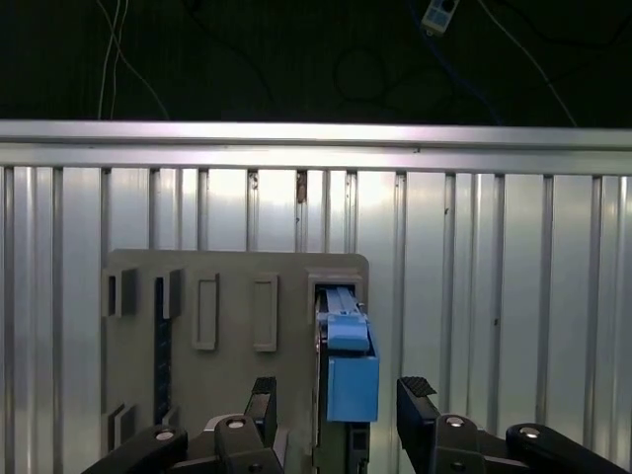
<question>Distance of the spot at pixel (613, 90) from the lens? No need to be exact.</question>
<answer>Estimated at 44 in.</answer>
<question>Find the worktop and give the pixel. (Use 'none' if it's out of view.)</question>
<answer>(494, 248)</answer>
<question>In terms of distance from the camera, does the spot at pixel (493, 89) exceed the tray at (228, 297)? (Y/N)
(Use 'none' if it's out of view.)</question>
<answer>Y</answer>
